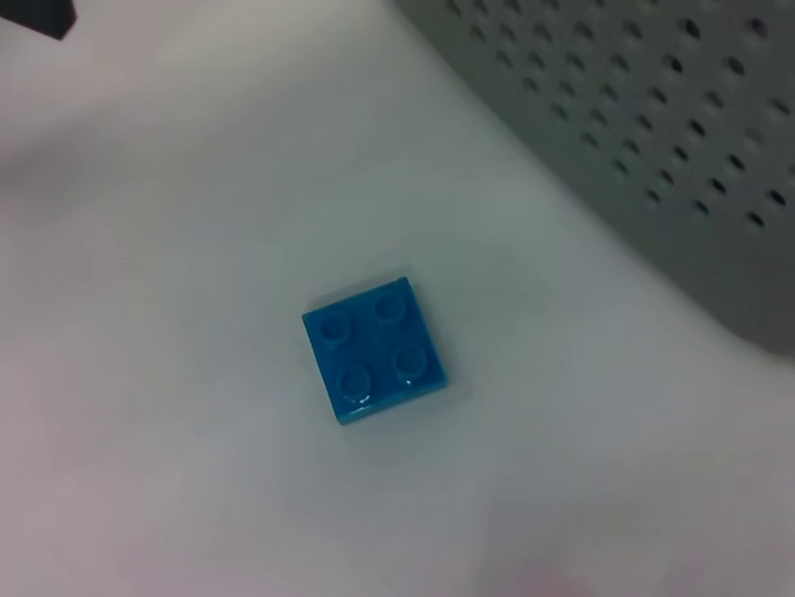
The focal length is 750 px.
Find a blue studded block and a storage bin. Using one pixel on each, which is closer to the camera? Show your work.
Blue studded block: at (373, 355), depth: about 20.5 cm
Storage bin: at (658, 149), depth: about 17.0 cm
Compare the depths: 17.0 < 20.5
Answer: storage bin
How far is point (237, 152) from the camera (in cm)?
23.4
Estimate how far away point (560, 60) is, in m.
0.18
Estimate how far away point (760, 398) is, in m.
0.20
